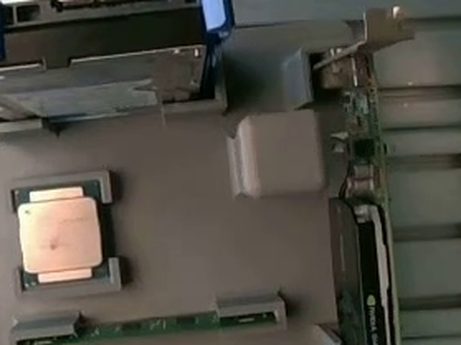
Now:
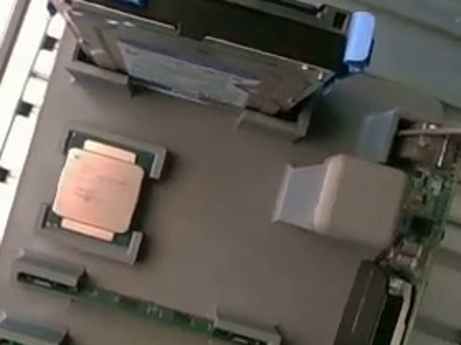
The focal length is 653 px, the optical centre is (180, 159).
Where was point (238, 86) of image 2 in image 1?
[139, 89]
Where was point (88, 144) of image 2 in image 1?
[33, 196]
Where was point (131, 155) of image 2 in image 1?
[77, 190]
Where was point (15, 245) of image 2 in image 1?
[6, 316]
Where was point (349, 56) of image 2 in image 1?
[210, 25]
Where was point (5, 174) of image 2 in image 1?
out of view
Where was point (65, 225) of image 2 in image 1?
[43, 280]
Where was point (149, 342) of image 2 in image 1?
out of view
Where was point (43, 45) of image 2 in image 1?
out of view
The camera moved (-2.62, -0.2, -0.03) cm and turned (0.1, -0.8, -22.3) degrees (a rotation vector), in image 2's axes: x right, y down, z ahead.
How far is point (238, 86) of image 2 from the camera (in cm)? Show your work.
In image 1: (139, 89)
Lens distortion: small
With the camera's turn undone = (139, 89) rotated by (-0.1, 0.8, 22.3) degrees = (177, 82)
Shift in x = 177 - 238 = -61 px
Pixels from centre = 177 - 180 = -3 px
Depth = (focal length · move right - pixels from centre · move ahead) / shift = (653 · (-2.62) - (-3) · (-0.03)) / (-61) = (-1710.86 - 0.09) / (-61) = -1710.95 / (-61) = 28.0 cm
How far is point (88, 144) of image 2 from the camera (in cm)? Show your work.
In image 1: (33, 196)
Lens distortion: small
With the camera's turn undone = (33, 196) rotated by (-0.1, 0.8, 22.3) degrees = (39, 140)
Shift in x = 39 - 88 = -49 px
Pixels from centre = 39 - 180 = -141 px
Depth = (focal length · move right - pixels from centre · move ahead) / shift = (653 · (-2.62) - (-141) · (-0.03)) / (-49) = (-1710.86 - 4.23) / (-49) = -1715.09 / (-49) = 35.0 cm
